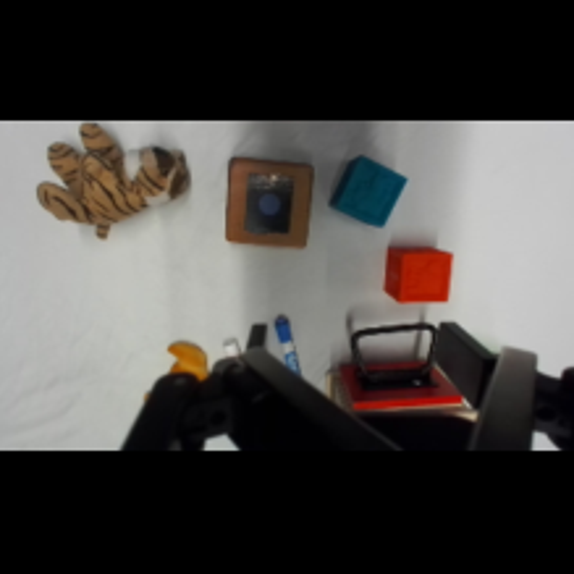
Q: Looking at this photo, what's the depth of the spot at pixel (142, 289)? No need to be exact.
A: Approx. 39 centimeters
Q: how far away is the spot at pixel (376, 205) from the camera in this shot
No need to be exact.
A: Approx. 33 centimeters
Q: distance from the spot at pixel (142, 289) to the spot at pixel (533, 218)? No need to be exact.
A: Approx. 49 centimeters
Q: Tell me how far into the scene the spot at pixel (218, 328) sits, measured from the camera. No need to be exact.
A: Approx. 41 centimeters
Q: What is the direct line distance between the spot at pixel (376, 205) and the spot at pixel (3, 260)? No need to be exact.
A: Approx. 43 centimeters
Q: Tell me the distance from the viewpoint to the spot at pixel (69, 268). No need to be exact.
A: Approx. 38 centimeters
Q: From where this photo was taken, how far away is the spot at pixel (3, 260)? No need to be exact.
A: Approx. 38 centimeters
